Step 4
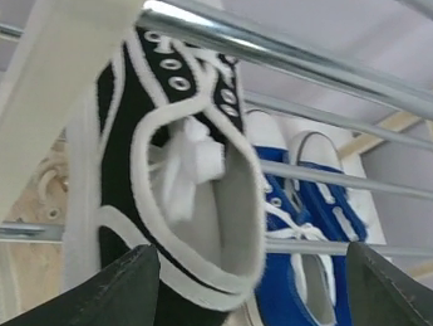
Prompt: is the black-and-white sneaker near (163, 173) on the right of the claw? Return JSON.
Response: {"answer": false}

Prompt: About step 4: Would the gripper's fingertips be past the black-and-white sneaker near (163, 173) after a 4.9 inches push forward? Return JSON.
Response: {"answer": true}

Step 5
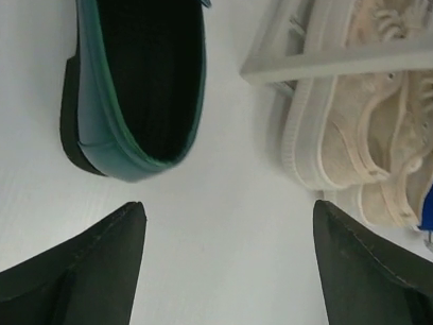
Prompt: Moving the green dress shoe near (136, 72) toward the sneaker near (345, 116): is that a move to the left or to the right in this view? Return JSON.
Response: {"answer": "right"}

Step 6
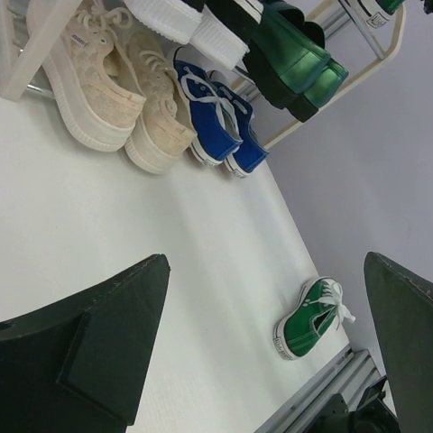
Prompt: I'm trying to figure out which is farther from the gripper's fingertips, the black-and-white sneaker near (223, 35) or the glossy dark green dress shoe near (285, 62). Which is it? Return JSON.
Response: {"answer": "glossy dark green dress shoe"}

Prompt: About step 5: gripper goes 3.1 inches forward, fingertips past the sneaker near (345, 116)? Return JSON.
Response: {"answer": false}

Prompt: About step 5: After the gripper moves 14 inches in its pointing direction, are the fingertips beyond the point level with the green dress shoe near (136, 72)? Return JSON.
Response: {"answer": true}

